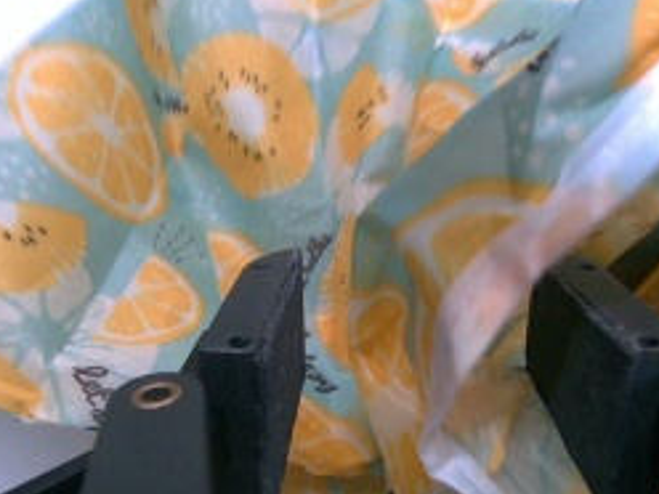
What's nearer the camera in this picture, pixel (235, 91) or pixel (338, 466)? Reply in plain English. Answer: Pixel (338, 466).
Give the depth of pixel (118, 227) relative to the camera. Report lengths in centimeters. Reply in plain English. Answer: 16.6 centimeters from the camera.
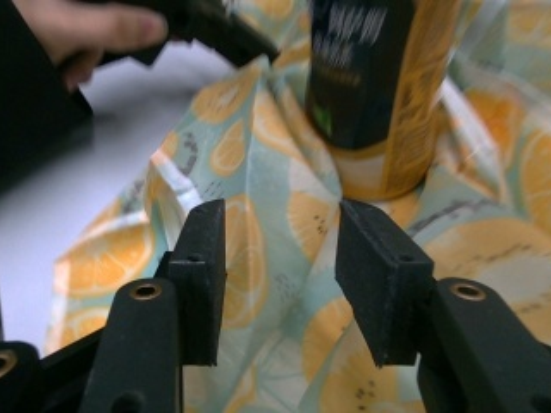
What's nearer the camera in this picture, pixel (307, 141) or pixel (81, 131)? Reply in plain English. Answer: Pixel (307, 141).
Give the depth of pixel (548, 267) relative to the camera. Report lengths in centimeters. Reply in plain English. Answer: 10.7 centimeters from the camera.
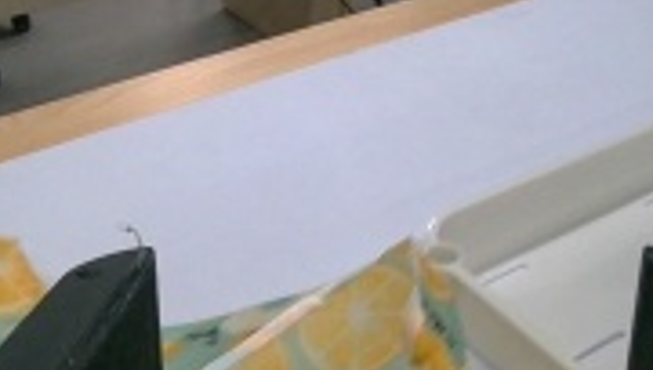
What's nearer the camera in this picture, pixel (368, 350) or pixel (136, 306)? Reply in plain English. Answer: Pixel (136, 306).
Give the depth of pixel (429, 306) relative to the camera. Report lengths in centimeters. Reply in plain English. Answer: 24.6 centimeters from the camera.
